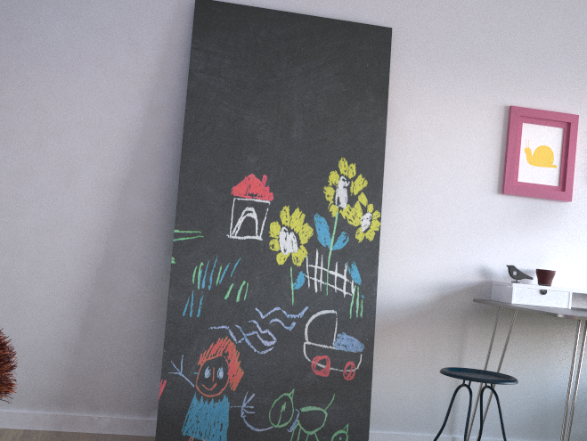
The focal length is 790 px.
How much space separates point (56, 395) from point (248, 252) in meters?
1.07

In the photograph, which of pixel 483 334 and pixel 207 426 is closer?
pixel 207 426

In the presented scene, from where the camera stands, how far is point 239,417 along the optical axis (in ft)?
11.3

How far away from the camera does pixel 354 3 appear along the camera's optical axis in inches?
150

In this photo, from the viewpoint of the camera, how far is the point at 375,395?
3.82 meters

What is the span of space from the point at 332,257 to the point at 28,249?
4.48 ft

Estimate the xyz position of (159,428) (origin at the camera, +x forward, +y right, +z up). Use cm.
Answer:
(334, -57, -89)

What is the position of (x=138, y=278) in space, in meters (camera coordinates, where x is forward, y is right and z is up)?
(3.55, -0.70, -0.26)

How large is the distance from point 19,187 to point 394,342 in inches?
74.7

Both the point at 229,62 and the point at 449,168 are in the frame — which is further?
the point at 449,168

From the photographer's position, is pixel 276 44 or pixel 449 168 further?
pixel 449 168

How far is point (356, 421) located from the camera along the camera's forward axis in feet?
11.7

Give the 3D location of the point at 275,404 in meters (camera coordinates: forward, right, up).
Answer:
(3.48, -0.08, -0.81)

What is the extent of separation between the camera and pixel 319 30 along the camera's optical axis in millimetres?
3735

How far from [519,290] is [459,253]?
34 cm

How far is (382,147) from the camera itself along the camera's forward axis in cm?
375

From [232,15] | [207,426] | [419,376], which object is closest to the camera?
[207,426]

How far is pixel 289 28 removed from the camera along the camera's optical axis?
370 cm

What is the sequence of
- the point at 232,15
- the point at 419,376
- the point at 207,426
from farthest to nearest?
the point at 419,376 > the point at 232,15 > the point at 207,426

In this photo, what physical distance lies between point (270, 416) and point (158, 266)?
0.84 metres

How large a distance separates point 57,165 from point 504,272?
2220 mm

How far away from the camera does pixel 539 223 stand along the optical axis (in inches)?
159

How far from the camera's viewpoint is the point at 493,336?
3.87 meters
